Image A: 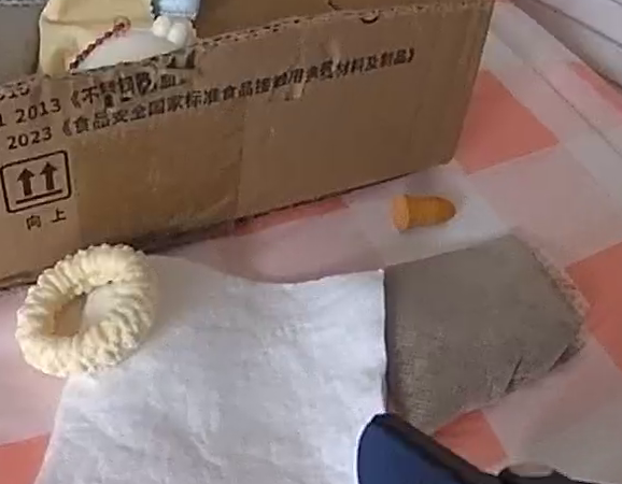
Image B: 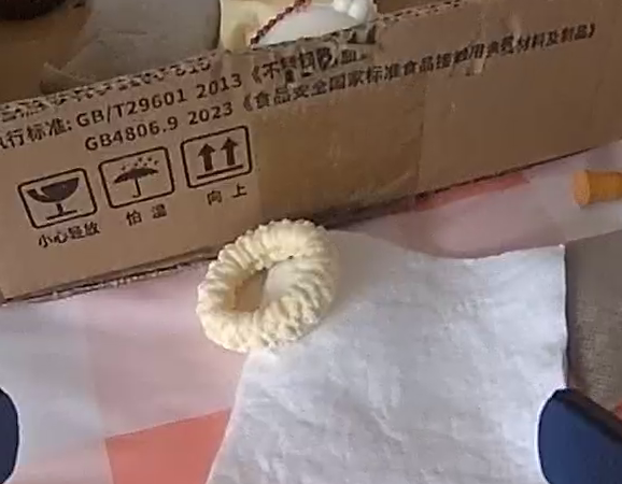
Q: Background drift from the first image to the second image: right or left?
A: right
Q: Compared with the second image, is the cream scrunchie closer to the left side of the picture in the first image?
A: yes
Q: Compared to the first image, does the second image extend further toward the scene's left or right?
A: left
